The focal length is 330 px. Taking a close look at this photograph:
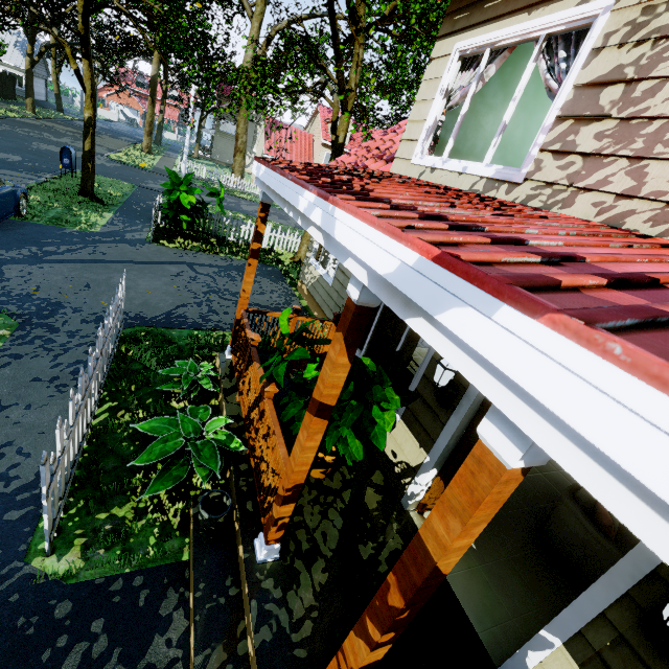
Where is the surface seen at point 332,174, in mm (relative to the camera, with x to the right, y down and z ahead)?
(-17, -1717, 3580)

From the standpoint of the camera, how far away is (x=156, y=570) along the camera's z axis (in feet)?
10.2

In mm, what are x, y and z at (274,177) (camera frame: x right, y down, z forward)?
(-603, -1579, 3357)

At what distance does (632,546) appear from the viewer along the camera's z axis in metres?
4.05

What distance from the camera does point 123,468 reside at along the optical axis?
3.88 meters

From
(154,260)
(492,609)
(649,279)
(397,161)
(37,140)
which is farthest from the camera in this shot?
(37,140)

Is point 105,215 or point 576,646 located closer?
point 576,646

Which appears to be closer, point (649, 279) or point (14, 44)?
point (649, 279)

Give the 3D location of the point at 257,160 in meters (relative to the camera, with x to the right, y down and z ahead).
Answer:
(-0.97, -2.20, 4.23)

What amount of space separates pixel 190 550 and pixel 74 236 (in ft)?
31.8

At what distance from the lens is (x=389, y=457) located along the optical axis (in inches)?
176

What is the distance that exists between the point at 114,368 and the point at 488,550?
5817 mm

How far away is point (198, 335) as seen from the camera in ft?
22.2

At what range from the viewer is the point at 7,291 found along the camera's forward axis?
6199 millimetres

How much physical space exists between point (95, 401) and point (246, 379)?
6.20ft

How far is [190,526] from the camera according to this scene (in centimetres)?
345

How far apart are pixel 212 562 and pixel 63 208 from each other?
12.9 metres

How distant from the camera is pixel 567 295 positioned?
0.97 meters

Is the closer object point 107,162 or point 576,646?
point 576,646

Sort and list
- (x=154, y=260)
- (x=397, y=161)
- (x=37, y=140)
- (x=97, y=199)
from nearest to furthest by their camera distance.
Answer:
(x=397, y=161)
(x=154, y=260)
(x=97, y=199)
(x=37, y=140)

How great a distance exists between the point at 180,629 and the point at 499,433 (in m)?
3.28

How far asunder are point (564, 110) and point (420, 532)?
351 cm

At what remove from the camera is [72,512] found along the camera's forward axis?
334cm
